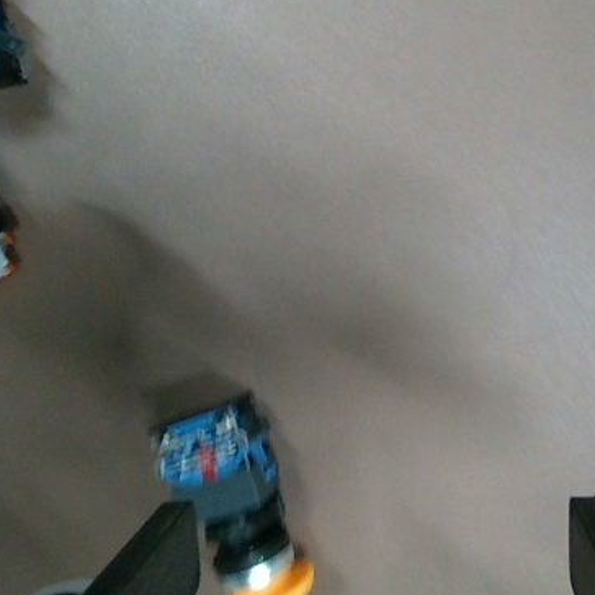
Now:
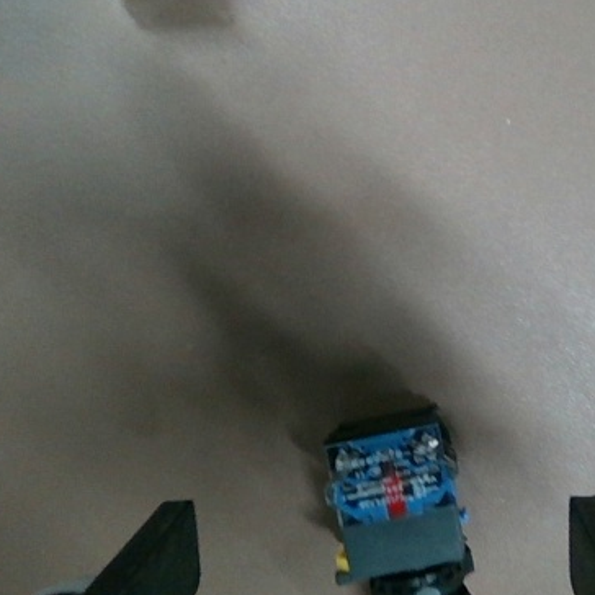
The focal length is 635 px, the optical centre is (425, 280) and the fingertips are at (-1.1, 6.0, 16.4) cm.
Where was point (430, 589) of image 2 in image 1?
[244, 527]
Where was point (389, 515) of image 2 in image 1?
[202, 480]
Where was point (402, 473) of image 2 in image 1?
[208, 449]
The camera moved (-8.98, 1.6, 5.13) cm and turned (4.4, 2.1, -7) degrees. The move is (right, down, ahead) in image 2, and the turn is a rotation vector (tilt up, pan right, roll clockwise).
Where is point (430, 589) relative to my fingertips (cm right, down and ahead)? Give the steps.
In image 1: (244, 527)
Lens distortion: small
Corrected for the turn = (244, 527) rotated by (-4.4, -2.1, 7) degrees = (179, 562)
Shift in x = 179 − 430 = -251 px
Pixels from centre = 179 − 425 = -246 px
Depth = (focal length × move right − pixels from centre × move ahead) / shift = (635 × (-8.98) − (-246) × 5.13) / (-251) = (-5702.3 − (-1261.98)) / (-251) = -4440.32 / (-251) = 17.7 cm
Right of the camera = (x − centre x) × depth / focal length = (430 − 425) × 17.7 / 635 = 0.1 cm
Down from the camera = (y − centre y) × depth / focal length = (589 − 280) × 17.7 / 635 = 8.6 cm
From the fingertips = (right, down, depth) − fingertips = (0.1, 8.6, 17.7) − (-1.1, 6.0, 16.4) = (1.2, 2.6, 1.3) cm
Would closing now pinch that exact spot? no
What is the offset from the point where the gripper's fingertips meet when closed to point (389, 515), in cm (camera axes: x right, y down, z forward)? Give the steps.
In image 1: (202, 480)
Lens distortion: small
Corrected for the turn = (202, 480) rotated by (-4.4, -2.1, 7) degrees = (142, 507)
Shift in x = 142 − 389 = -247 px
Pixels from centre = 142 − 425 = -283 px
Depth = (focal length × move right − pixels from centre × move ahead) / shift = (635 × (-8.98) − (-283) × 5.13) / (-247) = (-5702.3 − (-1451.79)) / (-247) = -4250.51 / (-247) = 17.2 cm
Right of the camera = (x − centre x) × depth / focal length = (389 − 425) × 17.2 / 635 = -1.0 cm
Down from the camera = (y − centre y) × depth / focal length = (515 − 280) × 17.2 / 635 = 6.4 cm
From the fingertips = (right, down, depth) − fingertips = (-1.0, 6.4, 17.2) − (-1.1, 6.0, 16.4) = (0.1, 0.4, 0.8) cm
Would closing now pinch that exact spot? maybe
